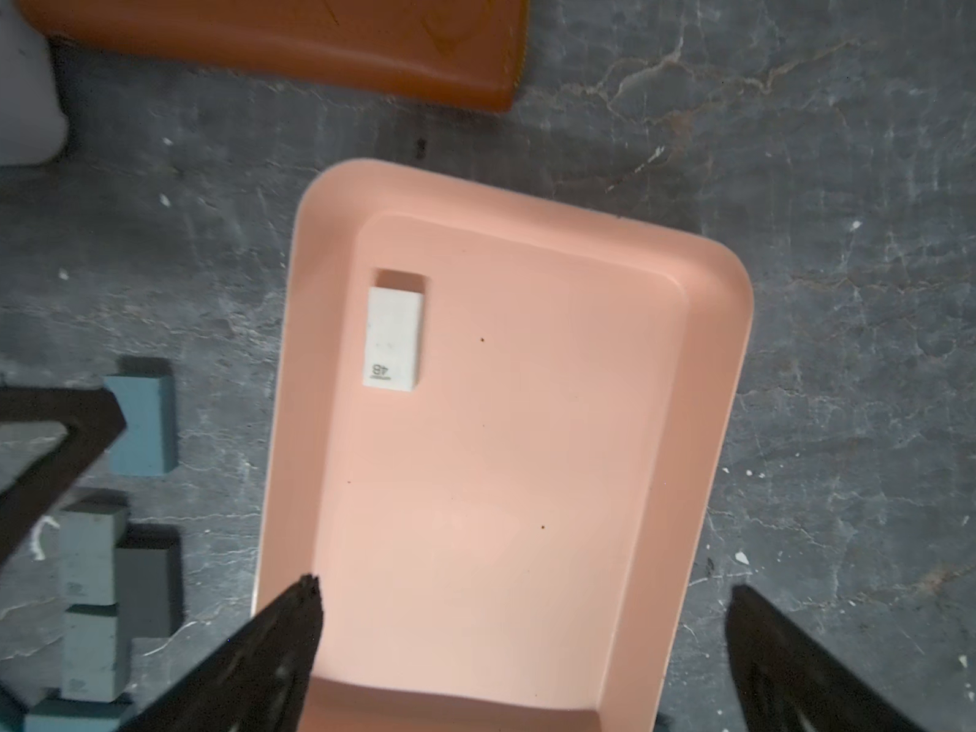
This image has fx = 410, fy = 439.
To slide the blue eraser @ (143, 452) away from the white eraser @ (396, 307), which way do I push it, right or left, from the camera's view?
Left.
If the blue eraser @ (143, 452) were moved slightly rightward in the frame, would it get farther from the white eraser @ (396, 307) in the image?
No.
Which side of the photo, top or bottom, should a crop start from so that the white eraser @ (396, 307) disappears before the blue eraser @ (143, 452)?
Top.
